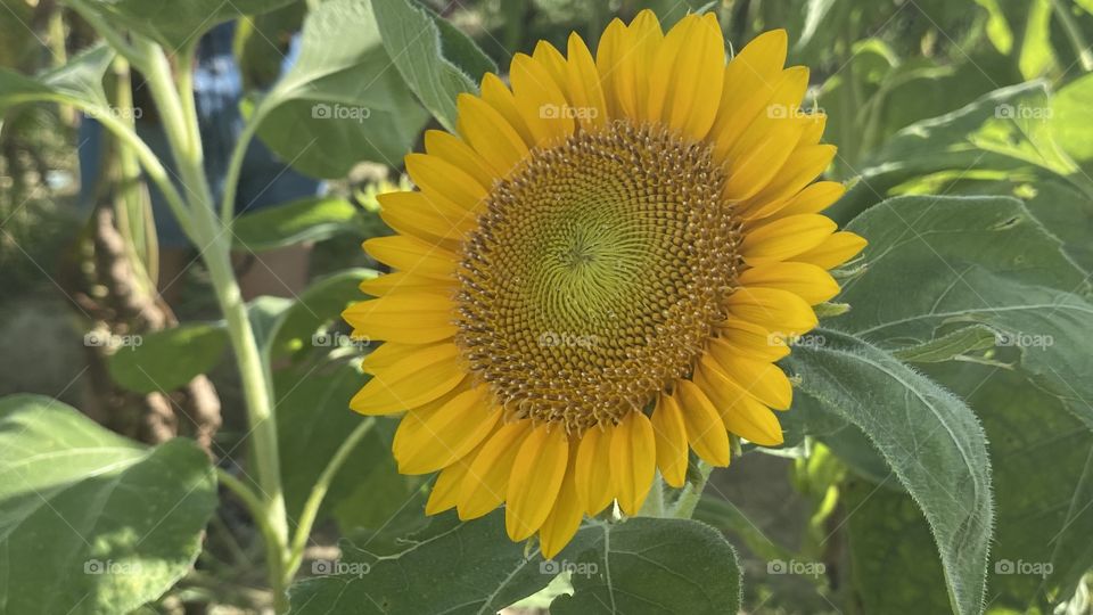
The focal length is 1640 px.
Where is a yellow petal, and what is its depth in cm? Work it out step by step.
Location: (748, 87)
Endpoints: (716, 154), (777, 30)
Apparent size = √((777 - 716)² + (154 - 30)²) = 138 px
Physical size ≈ 4.0 cm
Distance from the camera = focal length · physical size / apparent size = 1640 · 4.0 / 138 = 47.5 cm
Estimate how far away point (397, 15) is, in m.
0.48
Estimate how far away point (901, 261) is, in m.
0.51
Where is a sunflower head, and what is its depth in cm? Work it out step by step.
Location: (599, 276)
Endpoints: (430, 513), (781, 34)
Apparent size = √((781 - 430)² + (513 - 34)²) = 594 px
Physical size ≈ 17.6 cm
Distance from the camera = focal length · physical size / apparent size = 1640 · 17.6 / 594 = 48.6 cm
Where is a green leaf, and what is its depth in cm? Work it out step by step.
Location: (966, 145)
Endpoints: (836, 204), (1050, 117)
Apparent size = √((1050 - 836)² + (204 - 117)²) = 231 px
Physical size ≈ 8.0 cm
Distance from the camera = focal length · physical size / apparent size = 1640 · 8.0 / 231 = 56.8 cm
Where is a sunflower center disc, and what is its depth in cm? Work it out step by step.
Location: (596, 275)
Endpoints: (504, 407), (689, 142)
Apparent size = √((689 - 504)² + (407 - 142)²) = 323 px
Physical size ≈ 9.6 cm
Distance from the camera = focal length · physical size / apparent size = 1640 · 9.6 / 323 = 48.7 cm
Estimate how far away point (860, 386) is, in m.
0.45
